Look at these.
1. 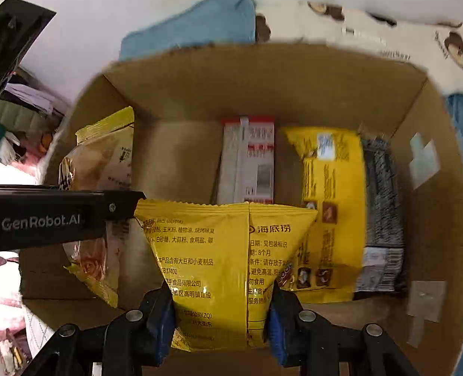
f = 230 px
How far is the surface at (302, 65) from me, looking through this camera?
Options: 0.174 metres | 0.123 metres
0.174 metres
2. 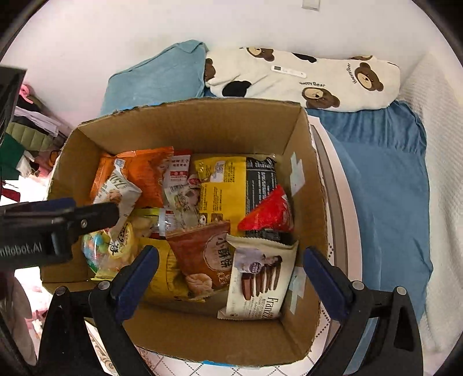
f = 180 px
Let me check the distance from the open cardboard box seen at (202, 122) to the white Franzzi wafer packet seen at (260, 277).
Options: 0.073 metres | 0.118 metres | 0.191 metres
0.191 metres
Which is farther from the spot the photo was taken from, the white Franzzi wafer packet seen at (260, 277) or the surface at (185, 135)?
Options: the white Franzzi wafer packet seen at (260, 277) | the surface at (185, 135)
the surface at (185, 135)
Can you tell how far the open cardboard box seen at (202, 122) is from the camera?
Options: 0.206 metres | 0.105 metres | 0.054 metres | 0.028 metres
0.206 metres
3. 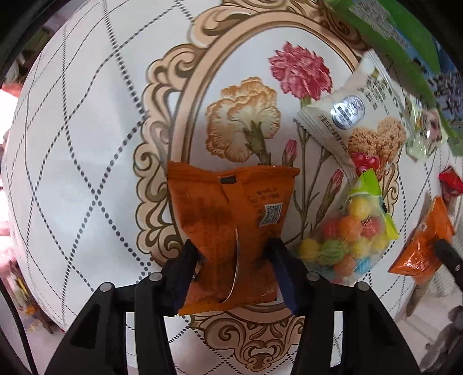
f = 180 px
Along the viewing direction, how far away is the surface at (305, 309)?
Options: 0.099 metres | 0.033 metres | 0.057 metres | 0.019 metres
0.057 metres
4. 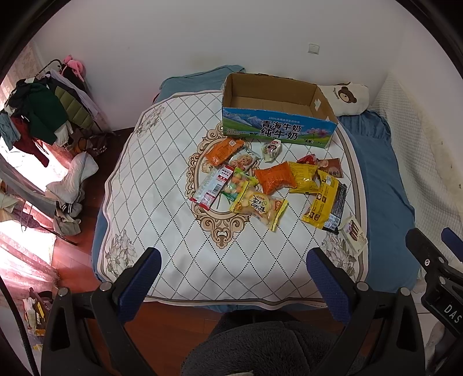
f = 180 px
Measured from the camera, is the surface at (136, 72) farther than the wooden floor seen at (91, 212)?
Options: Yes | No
No
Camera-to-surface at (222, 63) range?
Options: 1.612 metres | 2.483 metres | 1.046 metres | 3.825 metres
1.046 metres
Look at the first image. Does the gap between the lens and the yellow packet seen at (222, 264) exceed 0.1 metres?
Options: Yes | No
No
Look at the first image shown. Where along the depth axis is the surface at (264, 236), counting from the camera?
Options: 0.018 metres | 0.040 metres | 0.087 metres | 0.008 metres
0.087 metres
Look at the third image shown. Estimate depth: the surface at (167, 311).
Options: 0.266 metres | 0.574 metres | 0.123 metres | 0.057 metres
0.057 metres
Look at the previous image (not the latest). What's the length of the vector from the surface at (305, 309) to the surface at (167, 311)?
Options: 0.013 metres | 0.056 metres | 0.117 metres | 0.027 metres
0.056 metres
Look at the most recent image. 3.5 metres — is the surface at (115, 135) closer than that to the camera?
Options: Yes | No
Yes
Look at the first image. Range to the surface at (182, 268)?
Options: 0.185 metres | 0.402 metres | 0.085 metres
0.085 metres
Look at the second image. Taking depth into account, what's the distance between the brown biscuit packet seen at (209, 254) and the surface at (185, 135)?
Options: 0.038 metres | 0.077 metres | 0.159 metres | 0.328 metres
0.159 metres
